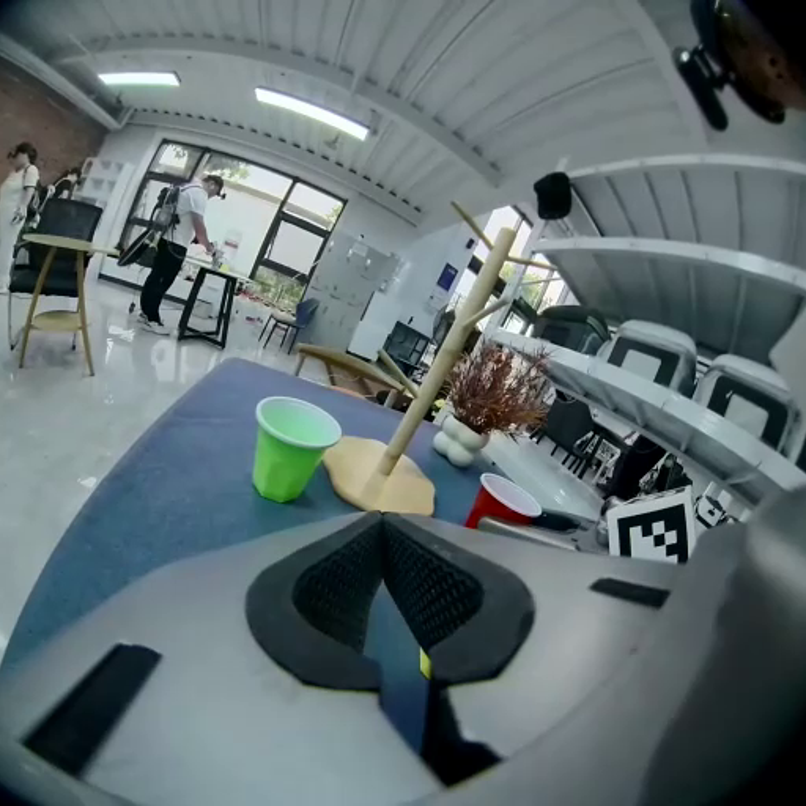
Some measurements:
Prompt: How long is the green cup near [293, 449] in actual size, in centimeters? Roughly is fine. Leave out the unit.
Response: 9

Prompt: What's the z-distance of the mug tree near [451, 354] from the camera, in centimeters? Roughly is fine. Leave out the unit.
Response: 25

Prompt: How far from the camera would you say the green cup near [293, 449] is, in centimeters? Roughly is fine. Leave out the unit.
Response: 17

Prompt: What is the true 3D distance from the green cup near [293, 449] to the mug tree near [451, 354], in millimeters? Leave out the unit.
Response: 187

